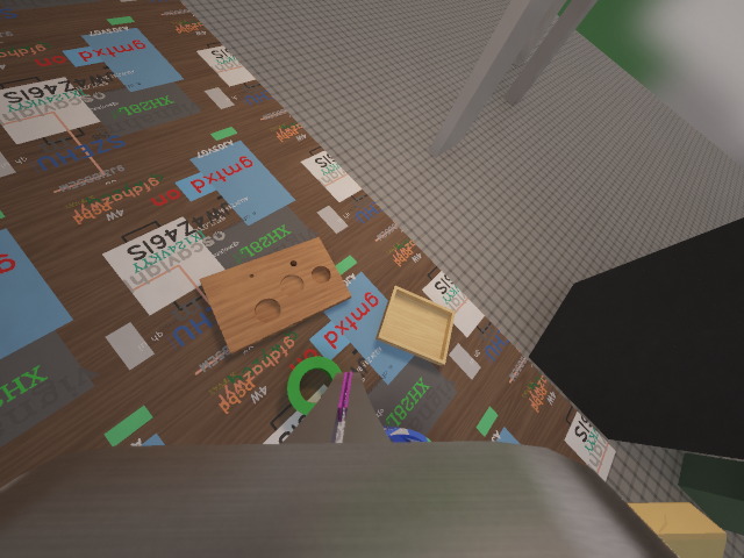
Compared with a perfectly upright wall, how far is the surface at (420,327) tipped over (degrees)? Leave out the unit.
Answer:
90
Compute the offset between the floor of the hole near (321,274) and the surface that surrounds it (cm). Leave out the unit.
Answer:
0.9
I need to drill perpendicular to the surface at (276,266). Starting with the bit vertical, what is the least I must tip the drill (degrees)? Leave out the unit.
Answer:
0
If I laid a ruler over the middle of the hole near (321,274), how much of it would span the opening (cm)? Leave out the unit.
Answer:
2.2
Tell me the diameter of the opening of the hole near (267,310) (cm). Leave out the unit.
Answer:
2.6
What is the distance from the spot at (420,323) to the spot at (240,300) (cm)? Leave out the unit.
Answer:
20.4
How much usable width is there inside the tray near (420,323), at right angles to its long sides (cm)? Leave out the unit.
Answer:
6.1
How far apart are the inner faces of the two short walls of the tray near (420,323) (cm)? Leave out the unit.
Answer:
7.6
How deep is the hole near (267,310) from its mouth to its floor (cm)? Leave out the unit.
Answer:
0.6
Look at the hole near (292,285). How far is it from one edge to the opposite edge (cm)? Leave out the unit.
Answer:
2.5
